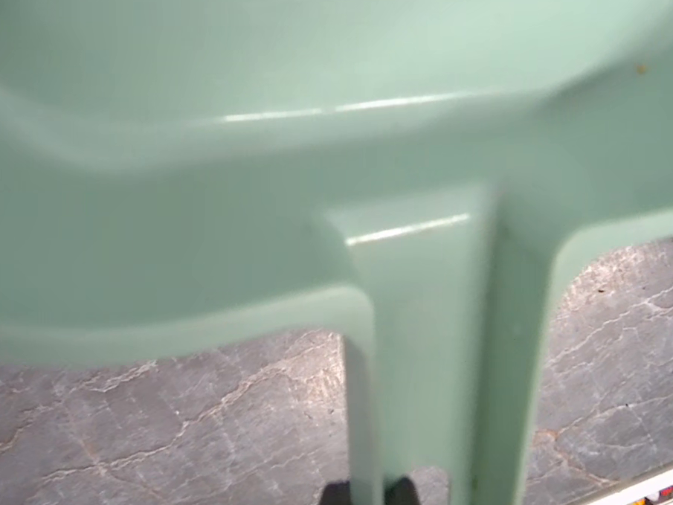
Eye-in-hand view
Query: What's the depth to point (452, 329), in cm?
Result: 7.4 centimeters.
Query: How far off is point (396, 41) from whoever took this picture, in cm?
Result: 6.5 centimeters.
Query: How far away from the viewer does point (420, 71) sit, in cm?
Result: 6.8 centimeters.
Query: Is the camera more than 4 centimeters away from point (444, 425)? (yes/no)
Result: Yes.
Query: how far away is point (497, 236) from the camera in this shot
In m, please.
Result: 0.067 meters.
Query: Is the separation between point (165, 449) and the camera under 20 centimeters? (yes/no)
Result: No.
